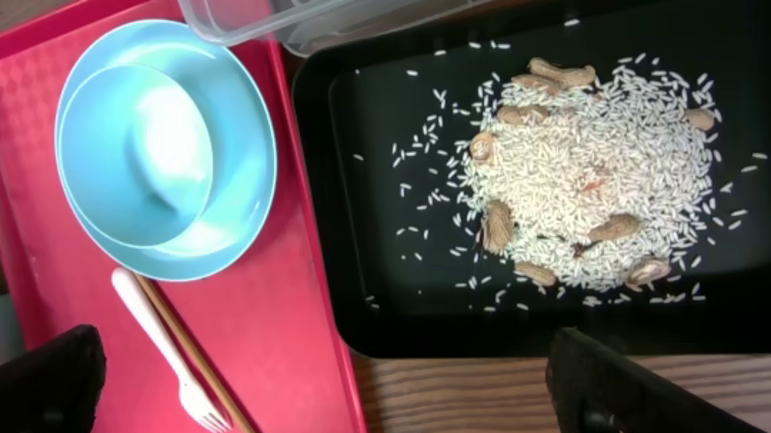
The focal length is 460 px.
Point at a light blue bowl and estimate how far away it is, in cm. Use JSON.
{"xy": [134, 136], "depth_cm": 34.8}
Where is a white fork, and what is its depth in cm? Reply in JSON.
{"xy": [194, 400], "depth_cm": 36.8}
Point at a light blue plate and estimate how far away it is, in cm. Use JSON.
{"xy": [156, 43], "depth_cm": 32.2}
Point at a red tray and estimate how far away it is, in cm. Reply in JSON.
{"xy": [254, 310], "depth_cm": 34.6}
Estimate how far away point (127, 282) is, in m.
0.369
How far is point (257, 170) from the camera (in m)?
0.314
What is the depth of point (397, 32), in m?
0.255
